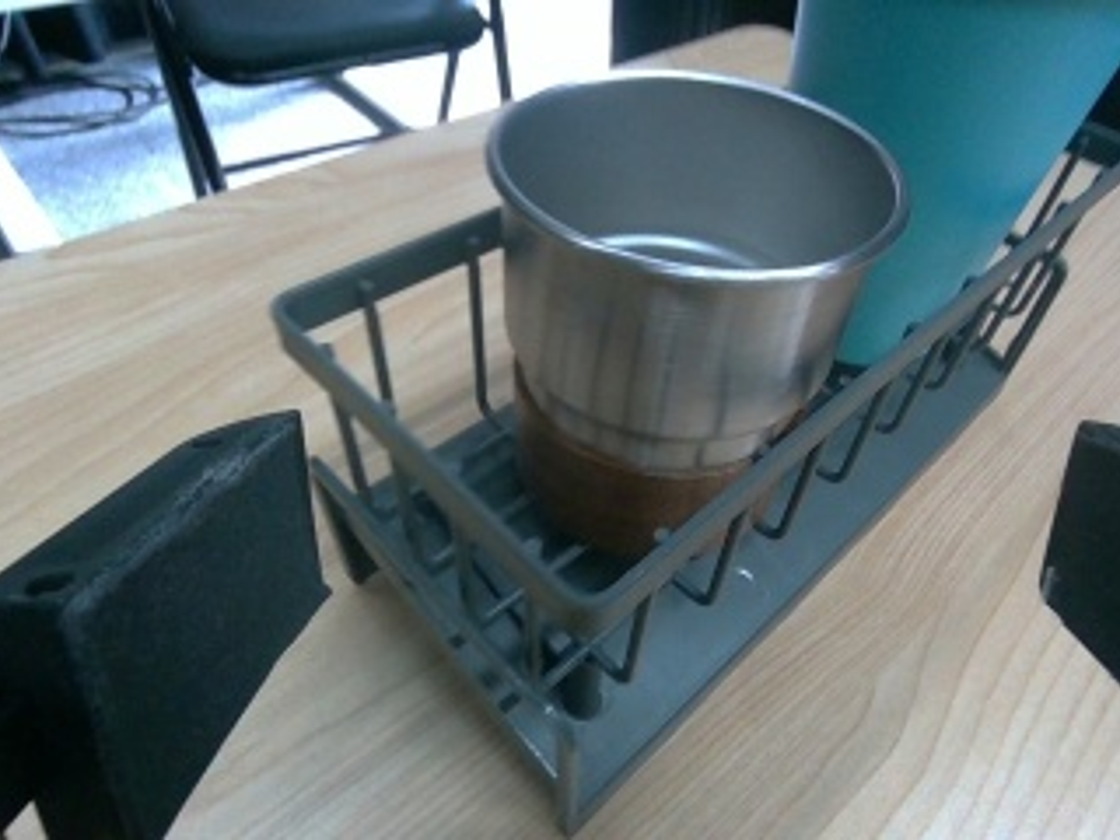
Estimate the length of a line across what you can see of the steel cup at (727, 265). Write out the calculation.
True span ≈ 6.8 cm
Edges: (510, 295), (888, 244)
Span in pixels = √((888 − 510)² + (295 − 244)²) = 381 px
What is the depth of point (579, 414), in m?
0.150
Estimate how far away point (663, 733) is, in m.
0.187
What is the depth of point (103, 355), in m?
0.275
